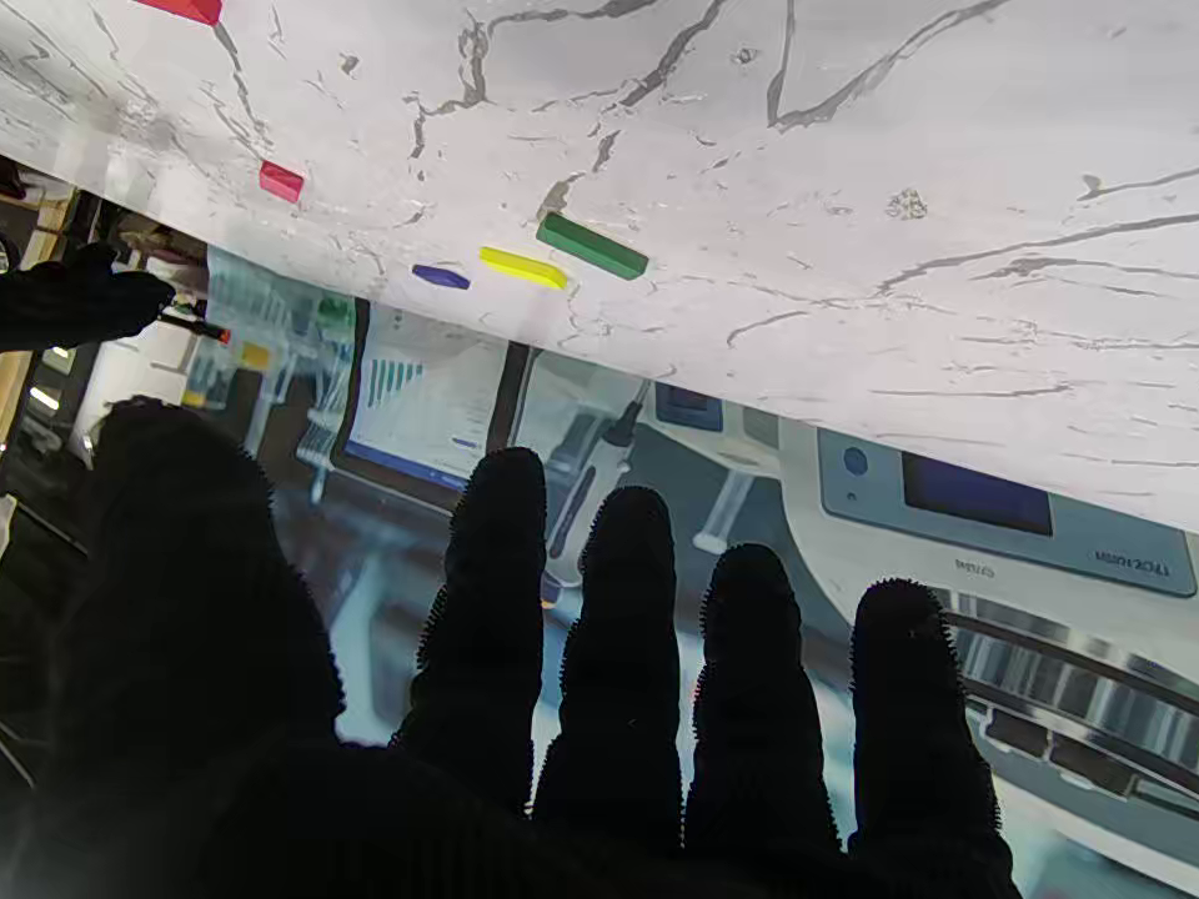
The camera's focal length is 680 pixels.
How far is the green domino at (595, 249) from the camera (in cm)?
25.9
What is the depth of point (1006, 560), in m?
0.619
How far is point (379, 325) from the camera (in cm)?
108.9
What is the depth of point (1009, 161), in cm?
12.5
